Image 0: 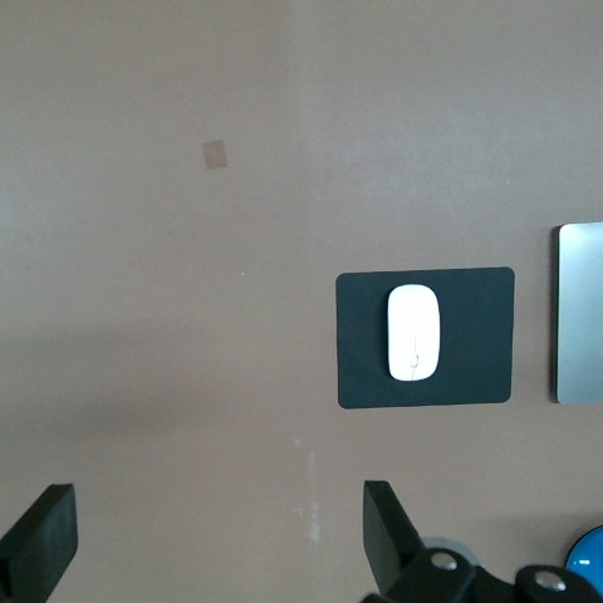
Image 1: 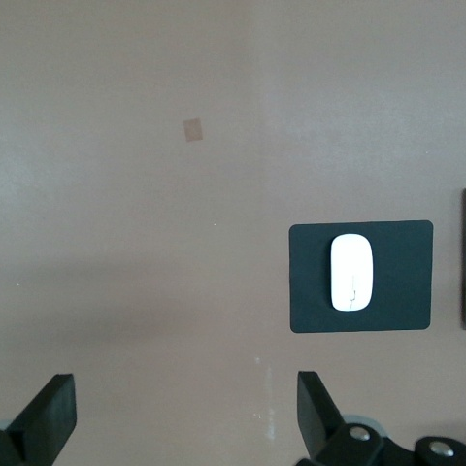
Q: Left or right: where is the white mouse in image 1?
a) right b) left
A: a
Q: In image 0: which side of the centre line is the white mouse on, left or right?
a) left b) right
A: b
